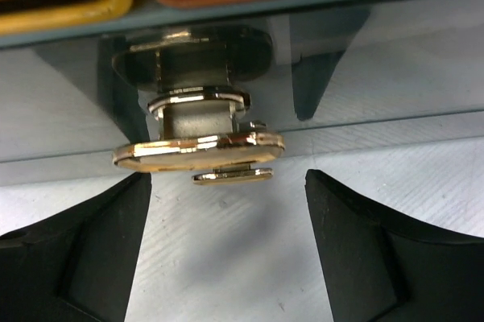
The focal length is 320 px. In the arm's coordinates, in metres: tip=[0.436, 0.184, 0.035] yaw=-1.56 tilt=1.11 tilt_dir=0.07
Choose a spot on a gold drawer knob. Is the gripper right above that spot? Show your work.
Gold drawer knob: pixel (198, 146)
Going straight down, the gripper lands at: (226, 180)
Offset right in the image ≈ 0.005 m (measured in the arm's xy plane; from this camera angle, the point appears left of the landing spot)
Offset up in the image ≈ -0.002 m
Image right, in the arm's axes = (cos(yaw), sin(yaw)) = (cos(-1.56), sin(-1.56)) = (0.011, -1.000)
Image up, in the arm's axes = (-sin(yaw), cos(yaw)) = (1.000, 0.011)
Move = offset right × image right + offset up × image up = 0.005 × (0.011, -1.000) + (-0.002) × (1.000, 0.011) = (-0.002, -0.005) m
Goal = tip + move = (0.436, 0.184) + (-0.002, -0.005) = (0.434, 0.179) m
Distance to move = √((-0.002)² + (-0.005)²) = 0.005 m
Lined up (within 0.02 m)? 0.005 < 0.02, so yes
